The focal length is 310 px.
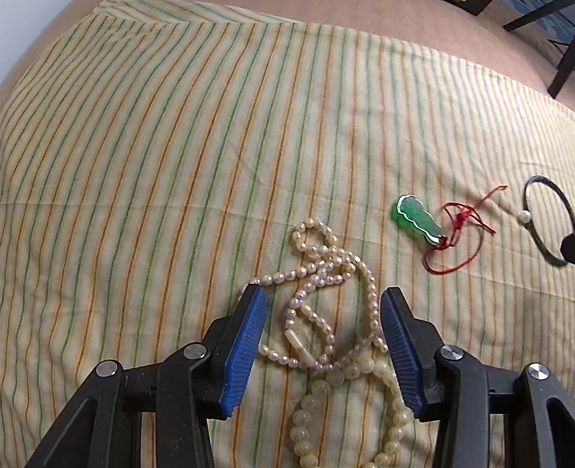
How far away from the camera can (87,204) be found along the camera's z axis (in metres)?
0.125

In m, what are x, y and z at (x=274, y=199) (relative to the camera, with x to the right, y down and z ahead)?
(-0.006, -0.016, 0.139)

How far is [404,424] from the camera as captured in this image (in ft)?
0.376

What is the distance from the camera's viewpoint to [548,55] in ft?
0.896

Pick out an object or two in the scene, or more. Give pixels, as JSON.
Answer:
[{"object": "pearl necklace", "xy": [319, 295]}]

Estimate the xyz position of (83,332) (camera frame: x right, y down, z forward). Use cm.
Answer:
(-9.3, 4.5, 11.0)

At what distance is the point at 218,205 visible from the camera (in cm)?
13.4

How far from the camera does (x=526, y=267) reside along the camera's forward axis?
14.7cm

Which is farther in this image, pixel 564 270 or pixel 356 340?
pixel 564 270

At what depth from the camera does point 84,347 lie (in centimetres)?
10.8

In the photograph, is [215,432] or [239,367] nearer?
[239,367]

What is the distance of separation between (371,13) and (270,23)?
0.100 meters

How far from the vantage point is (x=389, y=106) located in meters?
0.167

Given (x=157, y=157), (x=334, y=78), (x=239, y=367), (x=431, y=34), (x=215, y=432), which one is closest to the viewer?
(x=239, y=367)

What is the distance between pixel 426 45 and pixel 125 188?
0.814ft

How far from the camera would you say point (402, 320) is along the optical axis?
3.58 inches

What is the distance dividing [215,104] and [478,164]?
0.534 ft

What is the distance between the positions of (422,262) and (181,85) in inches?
6.29
